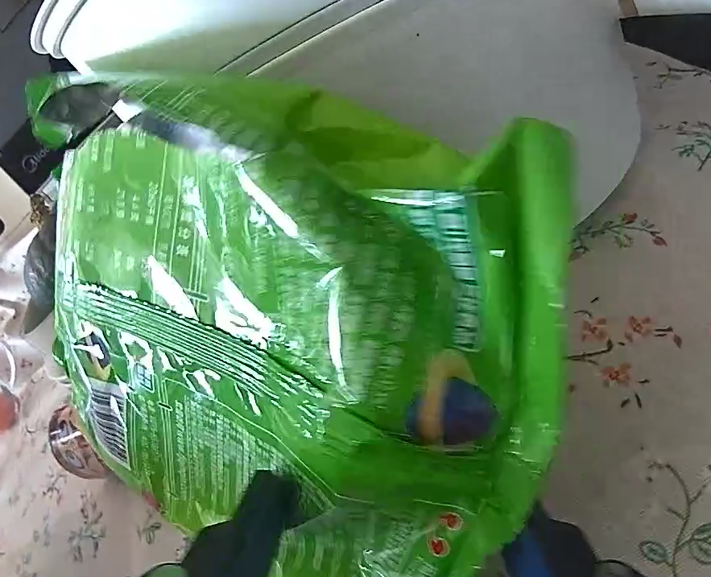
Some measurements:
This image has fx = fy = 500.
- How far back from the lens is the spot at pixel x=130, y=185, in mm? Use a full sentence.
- The range from the camera to the spot at pixel x=130, y=185 is 116 mm.
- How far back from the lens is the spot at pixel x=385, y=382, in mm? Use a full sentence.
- The range from the camera to the spot at pixel x=385, y=382 is 84 mm.
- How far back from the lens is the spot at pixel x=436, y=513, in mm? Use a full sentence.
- The range from the camera to the spot at pixel x=436, y=513 is 89 mm.
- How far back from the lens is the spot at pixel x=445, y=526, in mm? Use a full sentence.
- The range from the camera to the spot at pixel x=445, y=526 is 88 mm.
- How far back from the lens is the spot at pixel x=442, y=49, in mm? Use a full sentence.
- The range from the camera to the spot at pixel x=442, y=49 is 121 mm.
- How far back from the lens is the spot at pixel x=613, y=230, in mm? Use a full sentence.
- The range from the camera to the spot at pixel x=613, y=230 is 175 mm.
